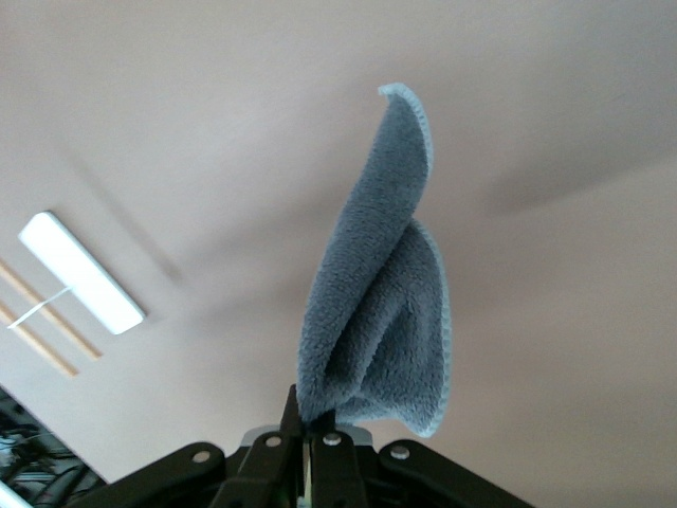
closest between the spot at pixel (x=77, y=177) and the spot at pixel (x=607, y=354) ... the spot at pixel (x=607, y=354)
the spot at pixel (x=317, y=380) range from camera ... 13cm
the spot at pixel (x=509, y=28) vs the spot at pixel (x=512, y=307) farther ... the spot at pixel (x=512, y=307)
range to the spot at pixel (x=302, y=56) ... 41cm
